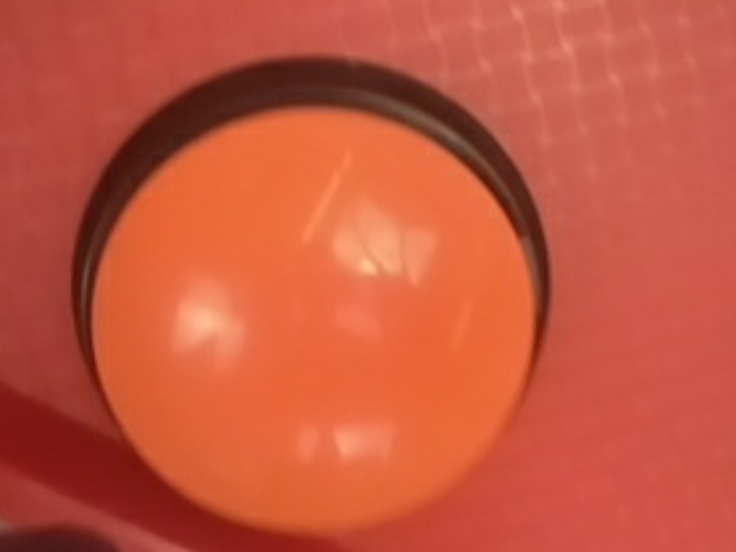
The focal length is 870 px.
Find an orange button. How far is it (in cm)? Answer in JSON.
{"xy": [316, 300], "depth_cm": 13.2}
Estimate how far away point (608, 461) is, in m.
0.190
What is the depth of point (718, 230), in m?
0.185
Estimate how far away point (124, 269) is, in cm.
12.8
